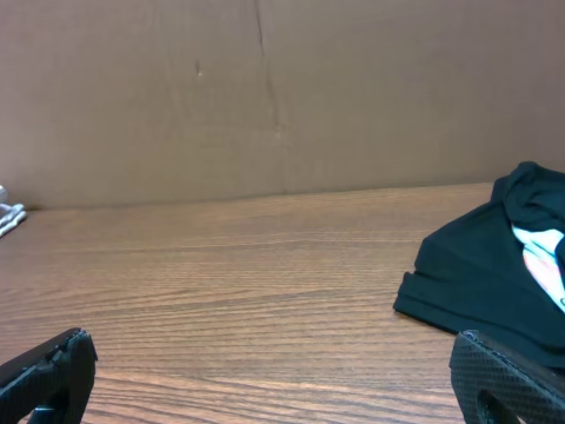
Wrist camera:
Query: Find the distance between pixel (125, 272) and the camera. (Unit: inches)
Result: Roughly 19.6 in.
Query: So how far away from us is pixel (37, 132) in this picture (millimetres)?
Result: About 658 mm from the camera.
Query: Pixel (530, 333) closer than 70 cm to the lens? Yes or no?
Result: yes
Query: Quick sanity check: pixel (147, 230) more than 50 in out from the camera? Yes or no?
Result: no
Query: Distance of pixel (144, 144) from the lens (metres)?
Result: Maybe 0.639 m.
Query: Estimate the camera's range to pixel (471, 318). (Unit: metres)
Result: I'd say 0.333 m.
